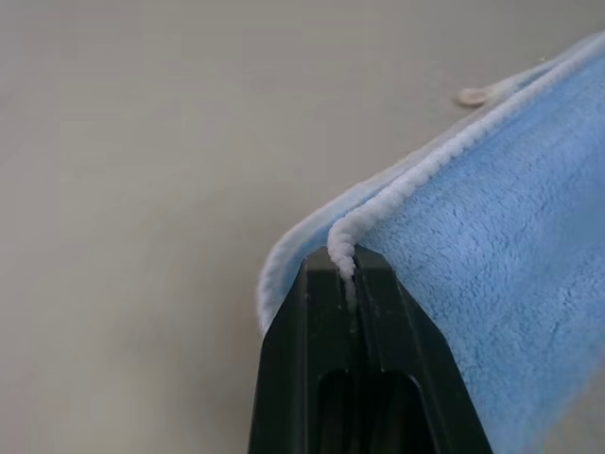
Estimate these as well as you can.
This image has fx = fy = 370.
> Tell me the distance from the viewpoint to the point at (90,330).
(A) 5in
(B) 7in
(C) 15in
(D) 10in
A
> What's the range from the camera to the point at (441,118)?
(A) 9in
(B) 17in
A
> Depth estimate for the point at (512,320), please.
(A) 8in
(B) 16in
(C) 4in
C
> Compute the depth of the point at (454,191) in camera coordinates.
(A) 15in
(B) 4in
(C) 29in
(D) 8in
B
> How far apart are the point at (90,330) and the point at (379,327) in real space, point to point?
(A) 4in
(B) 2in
A
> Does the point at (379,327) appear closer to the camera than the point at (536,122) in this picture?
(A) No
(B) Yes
B
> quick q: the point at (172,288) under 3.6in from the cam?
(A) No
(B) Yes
A
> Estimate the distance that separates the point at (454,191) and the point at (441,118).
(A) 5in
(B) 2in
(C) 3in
A
